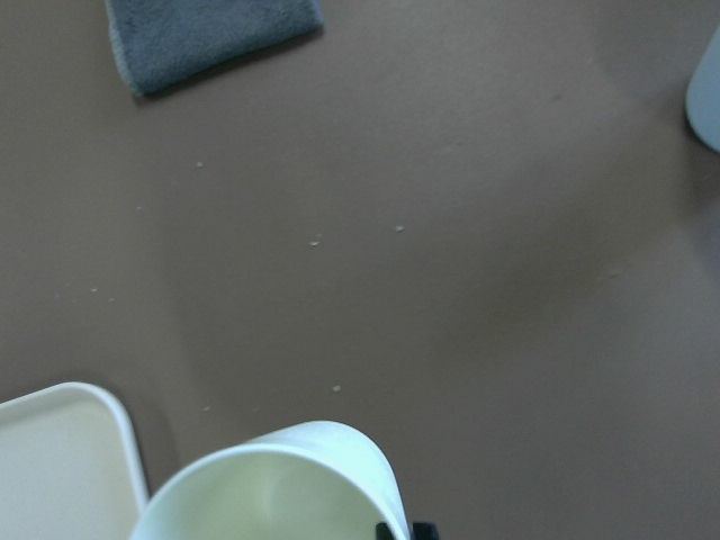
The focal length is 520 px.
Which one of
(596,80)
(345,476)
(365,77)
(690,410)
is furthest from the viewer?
(365,77)

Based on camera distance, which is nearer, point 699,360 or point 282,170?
point 699,360

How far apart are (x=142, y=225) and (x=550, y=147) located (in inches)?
9.00

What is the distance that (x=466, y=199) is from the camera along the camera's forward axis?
0.875 ft

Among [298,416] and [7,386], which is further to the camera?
[7,386]

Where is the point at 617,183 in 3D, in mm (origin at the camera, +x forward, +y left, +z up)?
(253, -124, 41)

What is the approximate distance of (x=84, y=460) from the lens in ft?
0.94

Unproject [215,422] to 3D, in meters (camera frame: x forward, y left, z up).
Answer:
(0.277, 0.078, -0.082)

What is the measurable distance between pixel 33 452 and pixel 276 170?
8.32 inches

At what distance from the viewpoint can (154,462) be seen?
0.920 feet

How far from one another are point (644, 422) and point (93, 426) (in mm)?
283

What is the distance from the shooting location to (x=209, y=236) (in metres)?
0.29

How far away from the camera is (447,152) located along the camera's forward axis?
27.2 cm

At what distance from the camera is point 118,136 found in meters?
0.31

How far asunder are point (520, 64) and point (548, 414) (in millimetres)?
177

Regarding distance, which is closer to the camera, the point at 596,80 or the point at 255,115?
the point at 596,80

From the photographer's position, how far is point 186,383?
0.28 metres

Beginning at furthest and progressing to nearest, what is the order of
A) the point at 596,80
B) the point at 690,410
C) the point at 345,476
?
the point at 596,80 → the point at 690,410 → the point at 345,476

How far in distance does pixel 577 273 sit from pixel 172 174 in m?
0.23

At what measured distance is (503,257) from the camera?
25.9cm

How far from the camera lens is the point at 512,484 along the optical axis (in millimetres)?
244

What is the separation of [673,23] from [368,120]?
15.9 centimetres

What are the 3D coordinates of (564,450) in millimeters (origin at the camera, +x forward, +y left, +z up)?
(242, -94, -85)
